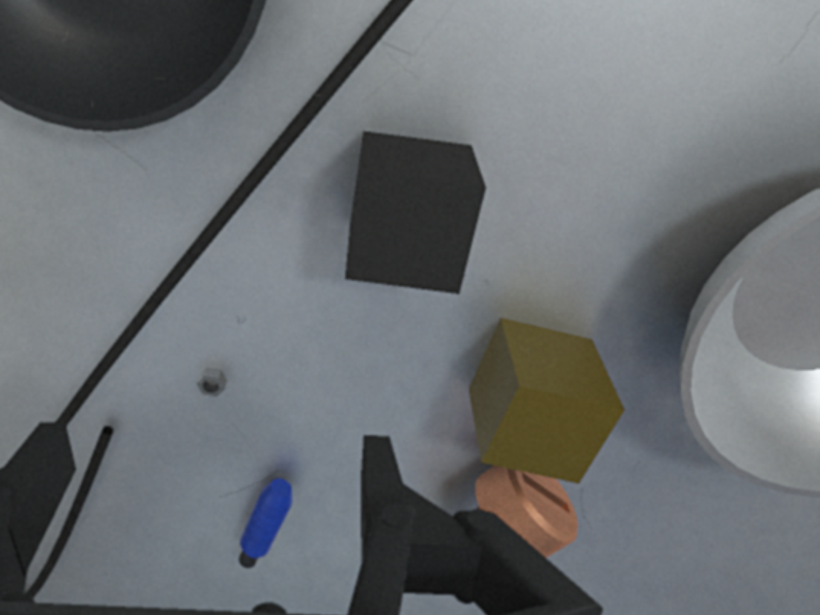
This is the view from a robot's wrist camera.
**Question:** Up or down in the image to point at the plug at (264, 522)?
**Answer:** down

**Question:** Are my fingertips within 6 inches of the block at (542, 402)? Write 1 for yes and 0 for no.
**Answer:** 1

**Question:** if the hand moves 1.5 inches straight ahead, does it still fall short of the point at (603, 48)
Write 1 for yes and 0 for no.
**Answer:** 1

**Question:** What move do the gripper fingers need, in their own frame, to reach the cube at (414, 212)?
**Answer:** right by 1.8 inches, up by 1.1 inches, forward by 2.6 inches

**Question:** how to center the jaws on the bowl at (83, 6)? left or right, up or down, how much
**Answer:** left by 1.9 inches, up by 2.9 inches

**Question:** Which way, and how far, should the hand shift sideways to be centered on the bolt at (529, 507)?
**Answer:** right by 3.7 inches

**Question:** Distance the end effector must still advance to come level with the bolt at (529, 507)?
**Answer:** 2.6 inches

**Question:** How far would the fingers have to move in a straight line to touch the nut at (208, 386)?
**Answer:** 4.8 inches

